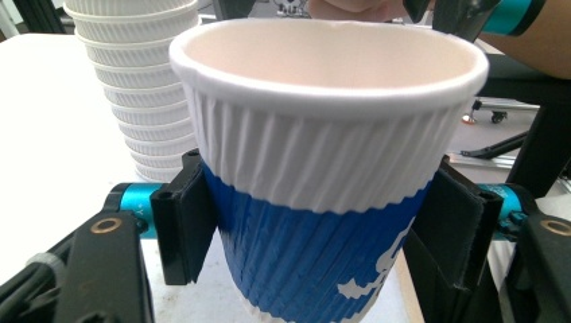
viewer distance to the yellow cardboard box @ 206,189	no yellow cardboard box visible
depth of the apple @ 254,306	not in frame
cup (x, y)	323,167
